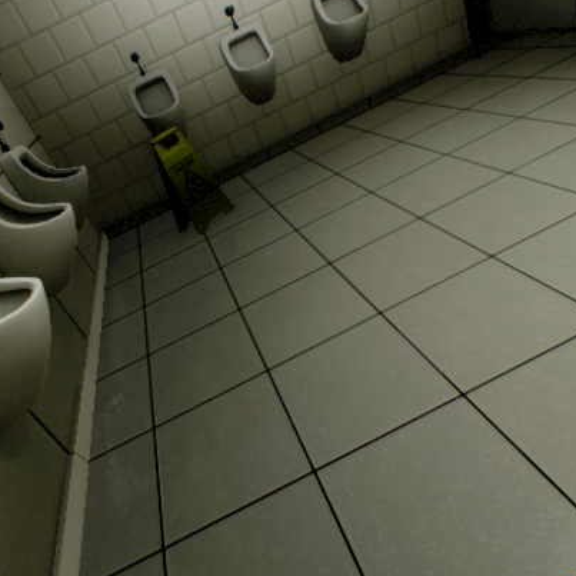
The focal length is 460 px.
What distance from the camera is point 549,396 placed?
1.36 meters

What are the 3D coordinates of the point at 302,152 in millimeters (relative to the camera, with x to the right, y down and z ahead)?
(102, -1152, 3831)

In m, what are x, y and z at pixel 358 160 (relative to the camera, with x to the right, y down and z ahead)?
(0.47, -0.90, 3.24)

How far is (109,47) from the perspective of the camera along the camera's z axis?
322 centimetres

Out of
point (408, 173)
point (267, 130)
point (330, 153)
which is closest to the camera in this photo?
point (408, 173)

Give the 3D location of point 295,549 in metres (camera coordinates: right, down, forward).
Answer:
(0.01, 0.68, 1.24)

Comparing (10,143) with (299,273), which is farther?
(10,143)

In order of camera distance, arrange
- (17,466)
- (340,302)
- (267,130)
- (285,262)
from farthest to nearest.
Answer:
(267,130) > (285,262) > (340,302) > (17,466)

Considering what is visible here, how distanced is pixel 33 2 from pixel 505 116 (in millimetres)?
3251

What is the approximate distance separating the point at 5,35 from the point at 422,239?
315cm

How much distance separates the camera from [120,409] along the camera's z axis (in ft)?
6.35

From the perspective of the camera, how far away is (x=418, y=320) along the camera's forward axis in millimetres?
1769

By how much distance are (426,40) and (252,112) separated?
1635 mm

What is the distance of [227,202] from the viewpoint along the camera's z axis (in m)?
3.32

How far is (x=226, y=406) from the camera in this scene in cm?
174

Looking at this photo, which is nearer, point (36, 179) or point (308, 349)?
point (308, 349)

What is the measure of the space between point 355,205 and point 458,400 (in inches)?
59.5

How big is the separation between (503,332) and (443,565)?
768 mm

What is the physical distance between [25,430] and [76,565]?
443 millimetres

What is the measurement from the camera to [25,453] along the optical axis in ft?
4.61

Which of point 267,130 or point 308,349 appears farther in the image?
point 267,130

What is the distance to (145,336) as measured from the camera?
2.35 m

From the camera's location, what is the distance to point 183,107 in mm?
3575
